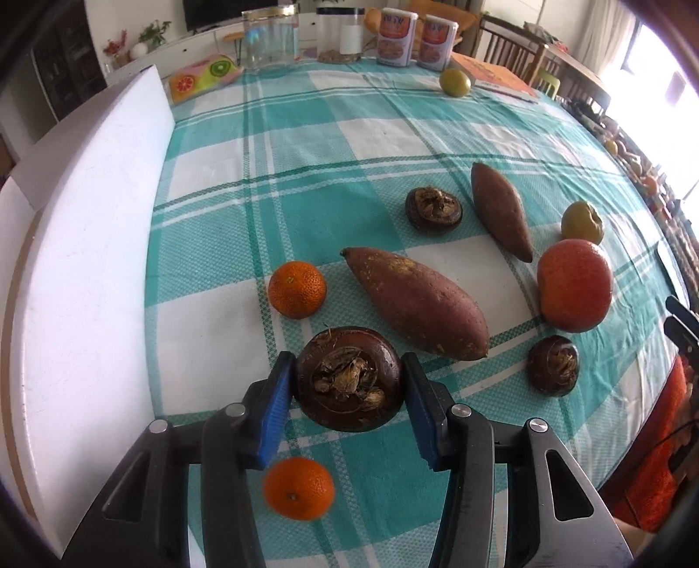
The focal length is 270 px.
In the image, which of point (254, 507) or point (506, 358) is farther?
point (506, 358)

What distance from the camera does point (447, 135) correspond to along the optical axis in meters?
0.26

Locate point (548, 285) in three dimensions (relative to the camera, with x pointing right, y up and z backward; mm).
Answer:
(136, 2, -144)

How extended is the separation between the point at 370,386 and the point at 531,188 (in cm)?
28.2

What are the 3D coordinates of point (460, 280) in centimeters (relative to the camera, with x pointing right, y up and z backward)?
(7.9, 0.6, -17.5)

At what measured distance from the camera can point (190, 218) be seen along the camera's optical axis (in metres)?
0.19

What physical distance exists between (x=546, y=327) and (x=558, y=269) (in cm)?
5.1

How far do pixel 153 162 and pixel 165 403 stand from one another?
0.22m

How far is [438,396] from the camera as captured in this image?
86 millimetres

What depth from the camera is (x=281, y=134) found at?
23.9 cm

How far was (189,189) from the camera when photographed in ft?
0.66

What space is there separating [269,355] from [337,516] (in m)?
0.10

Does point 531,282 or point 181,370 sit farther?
point 531,282

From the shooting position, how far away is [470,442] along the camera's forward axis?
2.34 inches

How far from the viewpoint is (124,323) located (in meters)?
0.12

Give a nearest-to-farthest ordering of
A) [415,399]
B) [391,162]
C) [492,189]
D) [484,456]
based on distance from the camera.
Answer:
1. [484,456]
2. [415,399]
3. [492,189]
4. [391,162]

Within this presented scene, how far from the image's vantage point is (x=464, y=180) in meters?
0.22

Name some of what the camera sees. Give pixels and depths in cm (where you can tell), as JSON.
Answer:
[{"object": "green fruit", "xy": [454, 82], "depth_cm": 29.3}, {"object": "white board", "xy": [88, 218]}, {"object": "dark brown water chestnut", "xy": [348, 385]}, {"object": "red apple", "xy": [572, 284], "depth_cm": 12.5}, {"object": "yellow-green pear", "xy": [582, 221]}]
